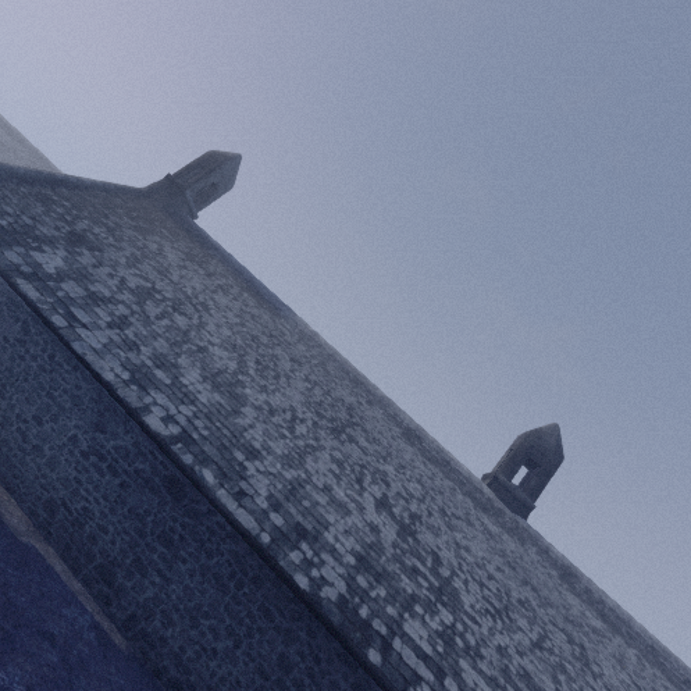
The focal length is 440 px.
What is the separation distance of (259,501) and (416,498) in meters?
5.58

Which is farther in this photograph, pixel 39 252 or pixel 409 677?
pixel 39 252

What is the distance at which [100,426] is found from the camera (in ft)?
34.6

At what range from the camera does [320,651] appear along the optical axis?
9139 millimetres

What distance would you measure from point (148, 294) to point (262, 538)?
853cm

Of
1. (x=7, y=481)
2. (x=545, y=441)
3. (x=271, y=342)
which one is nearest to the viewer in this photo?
(x=7, y=481)

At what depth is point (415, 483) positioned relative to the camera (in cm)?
1459

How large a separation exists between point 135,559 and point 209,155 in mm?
17535

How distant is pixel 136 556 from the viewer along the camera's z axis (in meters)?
9.62

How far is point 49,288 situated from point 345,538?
33.0 feet

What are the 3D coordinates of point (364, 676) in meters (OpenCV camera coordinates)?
(0.40, 6.54, 9.03)

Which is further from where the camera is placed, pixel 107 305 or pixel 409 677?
pixel 107 305

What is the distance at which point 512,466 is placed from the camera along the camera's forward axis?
17.1 metres

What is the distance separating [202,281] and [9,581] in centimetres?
1090

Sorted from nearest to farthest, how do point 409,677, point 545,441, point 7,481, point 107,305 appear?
point 409,677 → point 7,481 → point 107,305 → point 545,441

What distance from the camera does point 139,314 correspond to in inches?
521

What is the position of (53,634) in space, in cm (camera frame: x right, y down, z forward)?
(-468, 464, 753)

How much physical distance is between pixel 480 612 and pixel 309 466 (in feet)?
19.2

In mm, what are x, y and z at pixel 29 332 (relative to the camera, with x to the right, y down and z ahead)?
(-7734, -323, 11282)

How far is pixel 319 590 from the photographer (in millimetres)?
9562

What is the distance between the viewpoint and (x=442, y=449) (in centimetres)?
1706

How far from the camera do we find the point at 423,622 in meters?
10.4

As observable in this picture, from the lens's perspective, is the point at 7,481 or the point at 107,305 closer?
the point at 7,481
